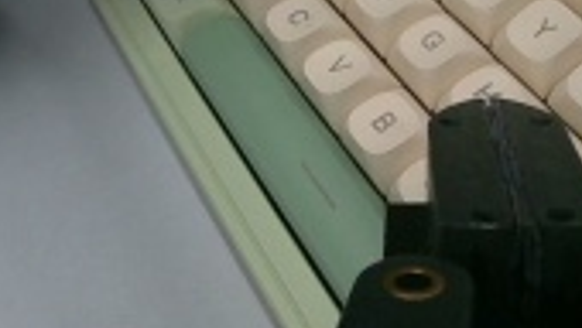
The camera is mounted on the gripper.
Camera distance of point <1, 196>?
~21.3 cm
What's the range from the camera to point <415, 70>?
~15.2 cm
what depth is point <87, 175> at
~20.7 cm
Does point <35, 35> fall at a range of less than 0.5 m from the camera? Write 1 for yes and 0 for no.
1
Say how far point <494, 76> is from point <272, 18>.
~5.6 cm
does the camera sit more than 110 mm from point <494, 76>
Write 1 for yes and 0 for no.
1
